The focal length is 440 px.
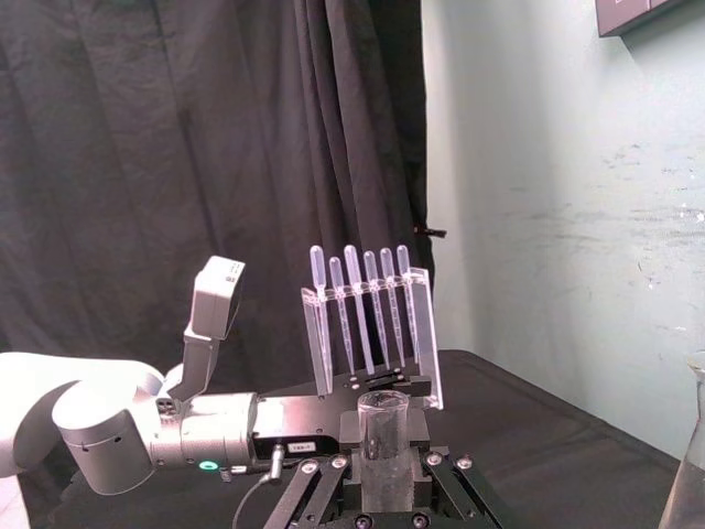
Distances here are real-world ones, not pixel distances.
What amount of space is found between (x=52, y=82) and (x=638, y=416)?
1.445 m

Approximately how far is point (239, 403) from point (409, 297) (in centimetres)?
29.6

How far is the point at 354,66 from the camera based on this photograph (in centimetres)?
86.9

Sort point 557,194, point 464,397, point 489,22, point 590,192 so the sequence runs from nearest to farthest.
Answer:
point 464,397, point 590,192, point 557,194, point 489,22

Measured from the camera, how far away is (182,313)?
1155 millimetres

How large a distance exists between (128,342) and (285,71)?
81.6cm

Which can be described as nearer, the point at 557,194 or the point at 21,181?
the point at 557,194

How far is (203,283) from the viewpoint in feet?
0.880

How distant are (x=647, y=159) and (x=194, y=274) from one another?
3.354 feet

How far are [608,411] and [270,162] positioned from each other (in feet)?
3.179

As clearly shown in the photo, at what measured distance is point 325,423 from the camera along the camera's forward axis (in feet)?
1.110

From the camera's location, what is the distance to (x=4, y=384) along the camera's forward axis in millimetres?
342

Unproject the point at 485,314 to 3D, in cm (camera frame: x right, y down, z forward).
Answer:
(36.1, 12.2, 121.9)

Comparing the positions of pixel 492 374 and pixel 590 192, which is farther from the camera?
pixel 590 192

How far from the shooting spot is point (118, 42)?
1.036 m

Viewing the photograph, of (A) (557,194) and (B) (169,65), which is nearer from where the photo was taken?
(A) (557,194)

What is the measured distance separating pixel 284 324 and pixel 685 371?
901mm

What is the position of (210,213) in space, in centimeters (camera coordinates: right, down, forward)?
(-38.3, -15.3, 113.6)

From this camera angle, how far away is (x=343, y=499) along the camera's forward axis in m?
0.143

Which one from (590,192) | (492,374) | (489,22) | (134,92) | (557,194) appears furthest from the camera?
(134,92)

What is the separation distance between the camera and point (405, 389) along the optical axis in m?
0.377

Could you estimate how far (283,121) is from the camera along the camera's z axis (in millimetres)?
1123

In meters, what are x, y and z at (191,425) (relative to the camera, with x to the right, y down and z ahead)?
(-0.127, 0.118, 0.330)
